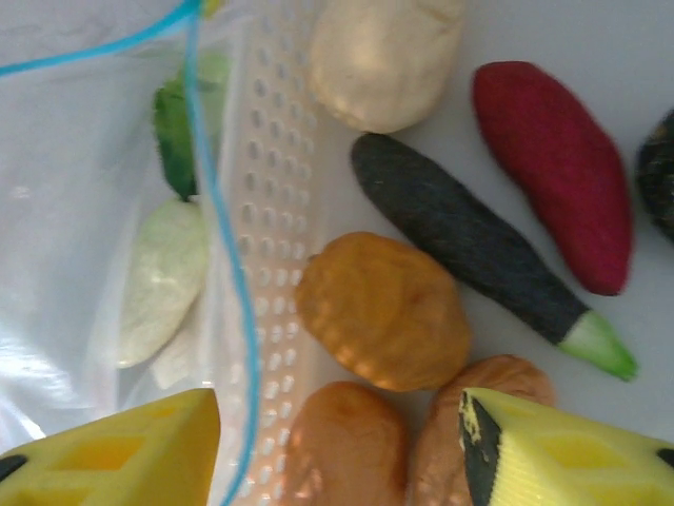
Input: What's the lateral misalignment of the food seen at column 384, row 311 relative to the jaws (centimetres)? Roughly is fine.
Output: 2 cm right
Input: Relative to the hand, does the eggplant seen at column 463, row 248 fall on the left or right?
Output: Right
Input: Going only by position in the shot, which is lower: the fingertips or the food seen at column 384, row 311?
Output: The fingertips
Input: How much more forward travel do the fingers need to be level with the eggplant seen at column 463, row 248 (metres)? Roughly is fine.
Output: Approximately 0.10 m
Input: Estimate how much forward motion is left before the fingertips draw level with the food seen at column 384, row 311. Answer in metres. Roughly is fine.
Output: Approximately 0.08 m
